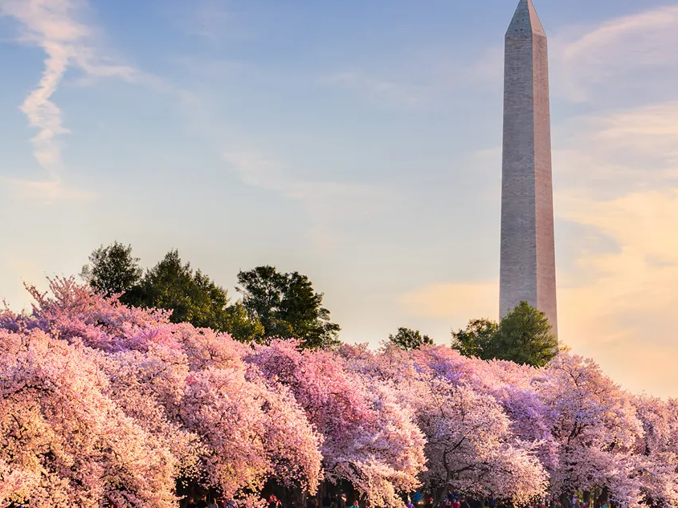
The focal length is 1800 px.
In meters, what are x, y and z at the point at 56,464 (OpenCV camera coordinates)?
(-9.16, 6.86, 59.19)

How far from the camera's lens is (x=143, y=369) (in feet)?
234

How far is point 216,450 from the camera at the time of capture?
7107cm

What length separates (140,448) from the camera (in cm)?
6170

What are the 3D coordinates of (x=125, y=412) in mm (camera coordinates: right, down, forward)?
(-7834, 5869, 66933)

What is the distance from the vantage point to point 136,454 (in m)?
61.0

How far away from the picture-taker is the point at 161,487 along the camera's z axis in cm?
6351

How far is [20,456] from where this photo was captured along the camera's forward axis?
56603 millimetres

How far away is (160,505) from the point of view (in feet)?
208

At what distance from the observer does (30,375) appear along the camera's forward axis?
57641 millimetres

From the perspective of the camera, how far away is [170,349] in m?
75.8

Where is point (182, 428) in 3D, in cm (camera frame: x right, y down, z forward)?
(-611, 684, 7102)
